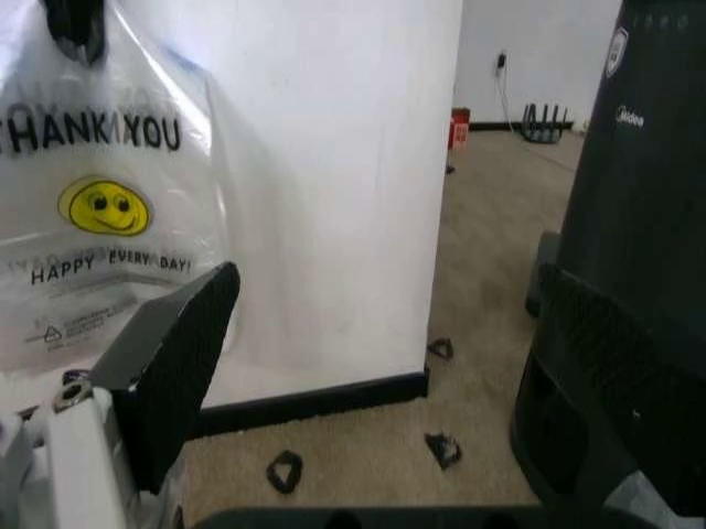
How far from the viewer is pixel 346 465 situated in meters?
0.660

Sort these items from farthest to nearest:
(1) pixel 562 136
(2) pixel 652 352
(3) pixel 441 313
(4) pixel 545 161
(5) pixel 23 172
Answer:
(1) pixel 562 136
(4) pixel 545 161
(3) pixel 441 313
(5) pixel 23 172
(2) pixel 652 352

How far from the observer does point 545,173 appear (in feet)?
7.236

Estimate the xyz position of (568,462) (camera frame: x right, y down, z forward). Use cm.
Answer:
(34.8, 23.3, 56.2)

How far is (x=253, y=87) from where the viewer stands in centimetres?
50.9

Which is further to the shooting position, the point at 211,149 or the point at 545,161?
the point at 545,161

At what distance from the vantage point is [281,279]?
0.616 m

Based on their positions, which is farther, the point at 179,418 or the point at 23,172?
the point at 23,172

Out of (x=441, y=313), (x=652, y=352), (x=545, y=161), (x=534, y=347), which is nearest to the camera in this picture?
(x=652, y=352)

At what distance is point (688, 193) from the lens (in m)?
0.401

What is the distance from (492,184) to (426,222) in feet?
4.930

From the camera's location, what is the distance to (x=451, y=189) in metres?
1.878

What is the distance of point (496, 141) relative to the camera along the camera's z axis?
111.03 inches

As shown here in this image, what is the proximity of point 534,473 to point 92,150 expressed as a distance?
0.787m

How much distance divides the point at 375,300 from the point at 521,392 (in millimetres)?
314

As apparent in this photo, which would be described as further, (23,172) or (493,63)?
(493,63)

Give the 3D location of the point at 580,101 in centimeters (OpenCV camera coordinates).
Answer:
(192.8, -102.8, 295.3)

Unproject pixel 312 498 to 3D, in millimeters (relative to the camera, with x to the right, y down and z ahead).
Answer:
(-63, 297, 608)

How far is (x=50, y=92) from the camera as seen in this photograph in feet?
1.403

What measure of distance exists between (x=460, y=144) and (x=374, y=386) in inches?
85.12

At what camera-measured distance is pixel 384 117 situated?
0.565m

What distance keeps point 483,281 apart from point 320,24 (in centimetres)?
89.7

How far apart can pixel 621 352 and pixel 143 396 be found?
0.352 feet
